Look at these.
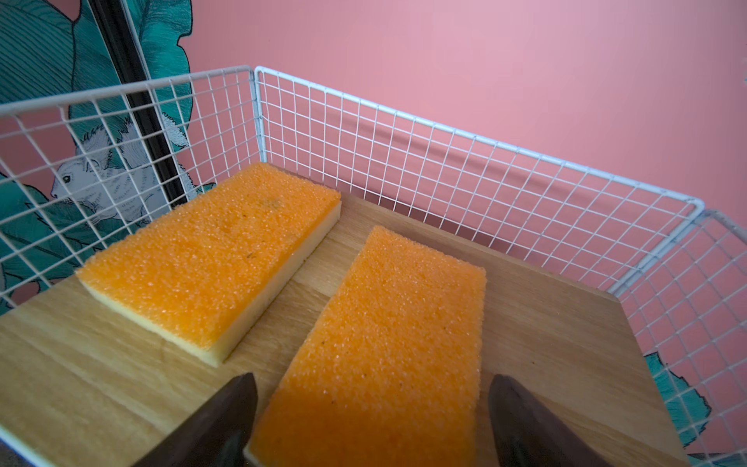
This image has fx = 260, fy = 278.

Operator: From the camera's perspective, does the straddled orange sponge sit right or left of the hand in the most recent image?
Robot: left
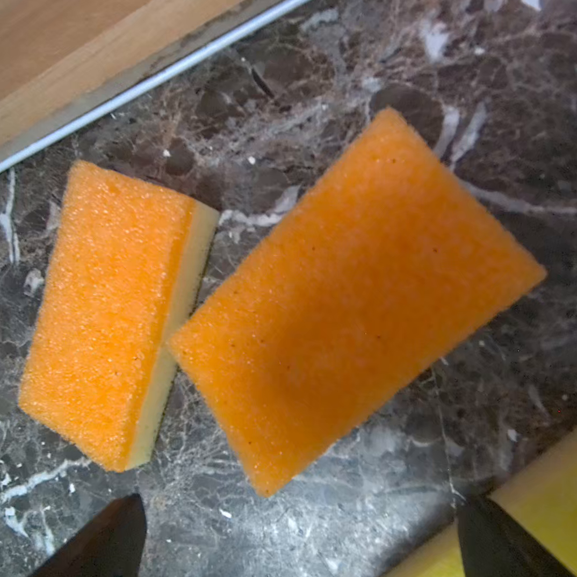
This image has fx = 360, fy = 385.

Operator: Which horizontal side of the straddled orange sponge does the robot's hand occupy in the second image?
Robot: left
